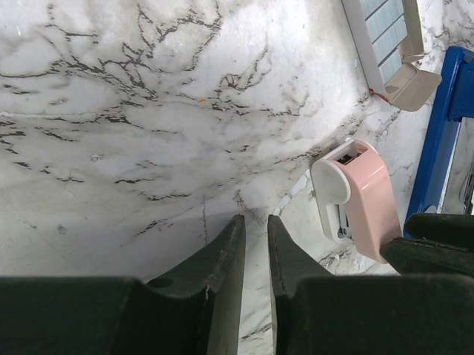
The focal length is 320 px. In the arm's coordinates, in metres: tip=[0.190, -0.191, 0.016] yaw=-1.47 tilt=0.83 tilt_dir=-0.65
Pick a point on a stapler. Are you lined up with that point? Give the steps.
Stapler: pixel (348, 173)
Going straight down, the gripper lands at: (247, 216)
Error right in the image ≈ 0.039 m
Error up in the image ≈ 0.021 m
Image right, in the arm's axes = (cos(yaw), sin(yaw)) = (cos(-1.47), sin(-1.47)) = (0.101, -0.995)
Image up, in the arm's axes = (-sin(yaw), cos(yaw)) = (0.995, 0.101)
Move = error right × image right + error up × image up = 0.039 × (0.101, -0.995) + 0.021 × (0.995, 0.101) = (0.025, -0.037) m
Target = tip + move = (0.190, -0.191) + (0.025, -0.037) = (0.215, -0.228) m
Length of the move = √(0.025² + (-0.037)²) = 0.045 m
Lined up (within 0.02 m)? 0.045 ≥ 0.02, so no
